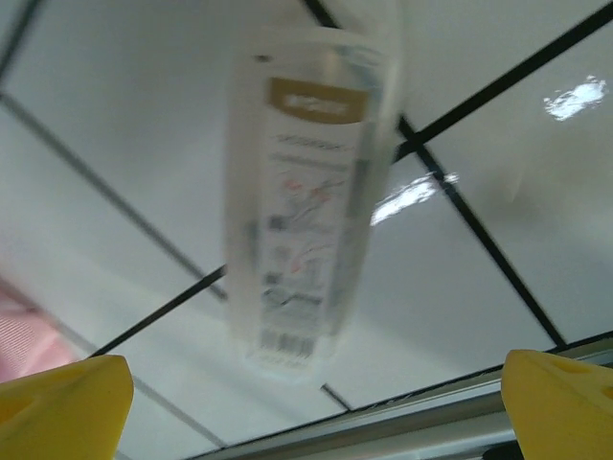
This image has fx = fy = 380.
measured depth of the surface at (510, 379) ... 9.0 centimeters
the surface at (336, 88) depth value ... 9.1 centimeters
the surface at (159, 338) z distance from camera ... 18.7 centimeters
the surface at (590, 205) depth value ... 10.8 centimeters
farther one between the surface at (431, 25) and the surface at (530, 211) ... the surface at (530, 211)
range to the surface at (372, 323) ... 15.1 centimeters
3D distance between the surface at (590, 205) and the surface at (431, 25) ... 6.9 centimeters
